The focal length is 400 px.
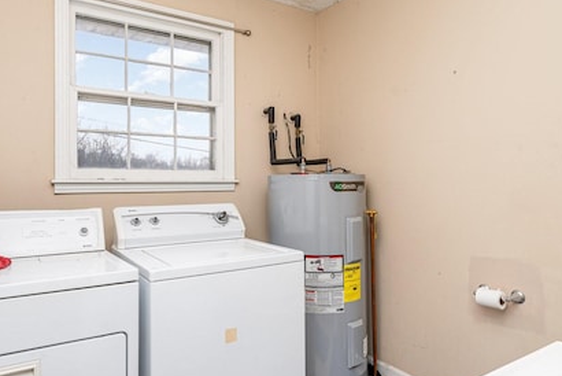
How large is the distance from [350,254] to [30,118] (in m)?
1.84

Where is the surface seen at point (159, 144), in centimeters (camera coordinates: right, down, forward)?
(-75, -27, 240)

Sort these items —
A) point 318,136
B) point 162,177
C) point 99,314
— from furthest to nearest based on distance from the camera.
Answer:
point 318,136 > point 162,177 > point 99,314

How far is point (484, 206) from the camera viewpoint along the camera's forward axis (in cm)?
202

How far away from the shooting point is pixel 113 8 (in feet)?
7.19

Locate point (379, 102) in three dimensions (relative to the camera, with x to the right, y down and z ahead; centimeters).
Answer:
(61, -54, 253)

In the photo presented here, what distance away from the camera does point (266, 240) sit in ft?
9.01

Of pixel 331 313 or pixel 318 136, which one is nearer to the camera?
pixel 331 313

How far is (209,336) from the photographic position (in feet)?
5.13

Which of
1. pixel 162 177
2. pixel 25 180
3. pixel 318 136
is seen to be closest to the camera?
pixel 25 180

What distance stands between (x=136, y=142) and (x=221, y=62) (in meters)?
0.76

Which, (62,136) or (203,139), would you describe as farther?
(203,139)

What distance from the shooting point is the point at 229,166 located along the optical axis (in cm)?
257

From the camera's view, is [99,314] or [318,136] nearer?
[99,314]

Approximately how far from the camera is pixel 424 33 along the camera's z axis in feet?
7.45

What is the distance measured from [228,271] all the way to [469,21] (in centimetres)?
173

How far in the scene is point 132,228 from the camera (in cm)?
195

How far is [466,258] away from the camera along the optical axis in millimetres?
2093

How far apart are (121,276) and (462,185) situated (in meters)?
1.70

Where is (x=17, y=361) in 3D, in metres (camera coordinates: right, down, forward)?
(-0.82, 0.54, 1.21)

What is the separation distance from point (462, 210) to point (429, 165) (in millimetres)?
306

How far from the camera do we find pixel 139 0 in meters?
2.25

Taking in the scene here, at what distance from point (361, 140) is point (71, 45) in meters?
1.81
